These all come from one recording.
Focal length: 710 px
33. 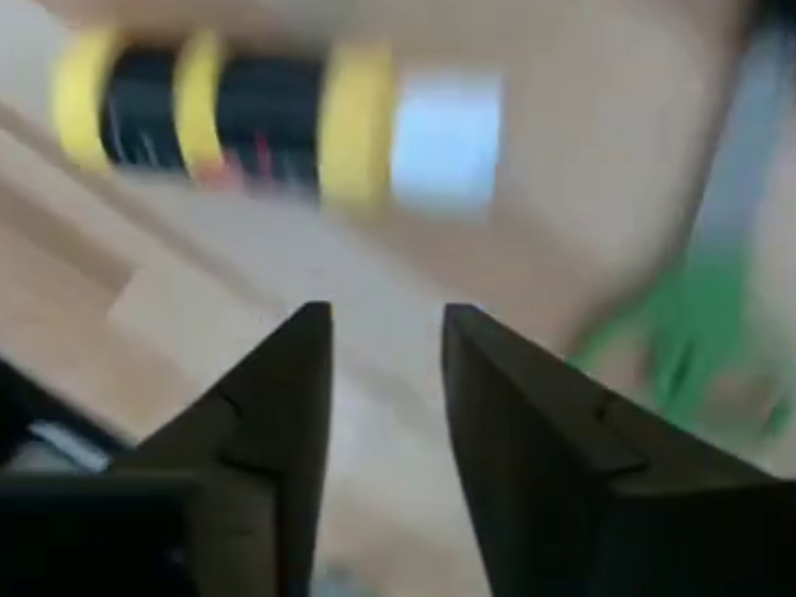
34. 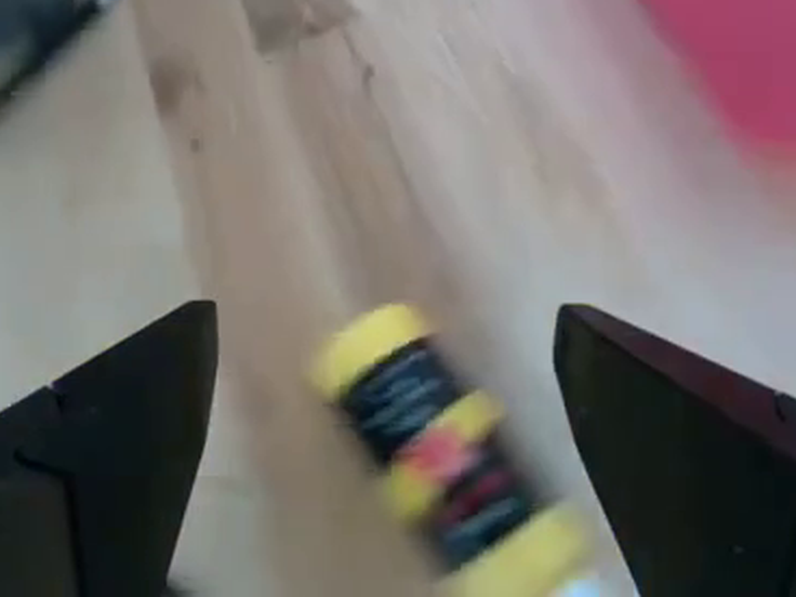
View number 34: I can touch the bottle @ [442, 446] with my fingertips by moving 2.0 centimeters right, 6.5 centimeters down and 5.3 centimeters forward.
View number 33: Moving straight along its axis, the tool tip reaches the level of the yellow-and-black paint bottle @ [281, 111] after 4.0 centimeters.
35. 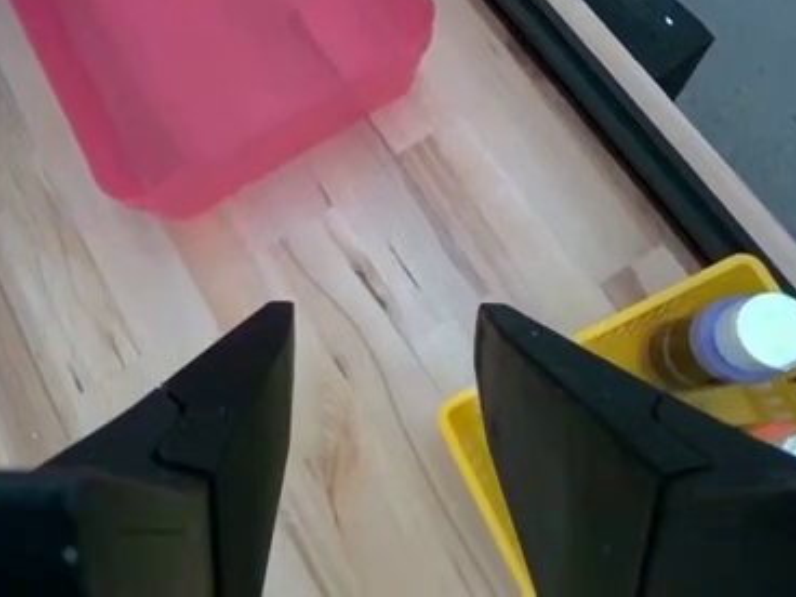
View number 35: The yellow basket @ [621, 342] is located 25.4 centimeters from the end effector's fingertips.
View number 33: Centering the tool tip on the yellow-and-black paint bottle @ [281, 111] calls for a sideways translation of 1.9 centimeters left.
